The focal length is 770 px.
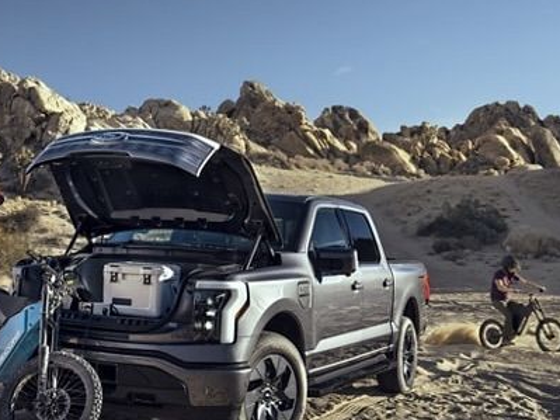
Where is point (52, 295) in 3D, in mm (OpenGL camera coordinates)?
(-1502, -566, -4942)

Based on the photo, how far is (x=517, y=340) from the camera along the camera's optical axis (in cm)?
1283

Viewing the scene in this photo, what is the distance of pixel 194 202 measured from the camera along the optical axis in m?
6.12

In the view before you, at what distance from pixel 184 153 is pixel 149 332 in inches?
49.3

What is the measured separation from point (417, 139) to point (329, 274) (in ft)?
227

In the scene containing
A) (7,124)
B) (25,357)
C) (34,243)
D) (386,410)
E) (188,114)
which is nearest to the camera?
(25,357)

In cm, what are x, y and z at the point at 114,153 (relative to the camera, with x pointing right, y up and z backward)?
(-119, 41, -545)

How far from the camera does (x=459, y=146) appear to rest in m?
75.0

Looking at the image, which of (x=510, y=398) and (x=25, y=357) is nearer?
(x=25, y=357)

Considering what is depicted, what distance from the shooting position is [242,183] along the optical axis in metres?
5.71

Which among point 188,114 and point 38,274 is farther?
point 188,114

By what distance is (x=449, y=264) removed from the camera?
102 ft

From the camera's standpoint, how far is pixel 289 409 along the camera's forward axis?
5.38 meters

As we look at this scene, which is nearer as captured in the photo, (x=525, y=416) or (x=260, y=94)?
(x=525, y=416)

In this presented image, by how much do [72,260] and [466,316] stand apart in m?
12.3

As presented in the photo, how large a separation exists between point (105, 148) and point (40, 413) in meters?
1.94

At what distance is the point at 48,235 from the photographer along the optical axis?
88.3 ft

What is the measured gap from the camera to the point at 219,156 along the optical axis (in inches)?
217

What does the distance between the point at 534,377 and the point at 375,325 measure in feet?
10.3

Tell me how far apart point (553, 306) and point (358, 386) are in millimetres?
12104

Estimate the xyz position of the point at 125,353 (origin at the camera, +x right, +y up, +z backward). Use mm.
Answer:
(-1016, -945, -4966)

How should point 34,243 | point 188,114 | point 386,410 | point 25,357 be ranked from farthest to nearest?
point 188,114 > point 34,243 > point 386,410 > point 25,357

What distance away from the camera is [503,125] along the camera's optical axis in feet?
244
